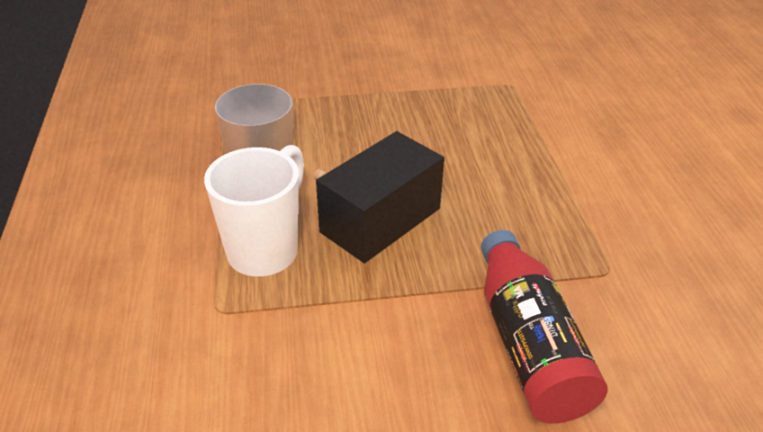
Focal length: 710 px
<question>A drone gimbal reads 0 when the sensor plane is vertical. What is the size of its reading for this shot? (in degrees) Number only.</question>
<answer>42</answer>
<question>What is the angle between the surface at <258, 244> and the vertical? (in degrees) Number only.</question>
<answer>4</answer>
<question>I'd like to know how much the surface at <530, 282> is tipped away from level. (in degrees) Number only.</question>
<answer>3</answer>
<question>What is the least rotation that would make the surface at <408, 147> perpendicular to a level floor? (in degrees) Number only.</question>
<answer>90</answer>
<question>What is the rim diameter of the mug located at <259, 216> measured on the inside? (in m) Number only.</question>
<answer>0.07</answer>
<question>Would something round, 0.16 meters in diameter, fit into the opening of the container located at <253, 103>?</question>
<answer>No</answer>
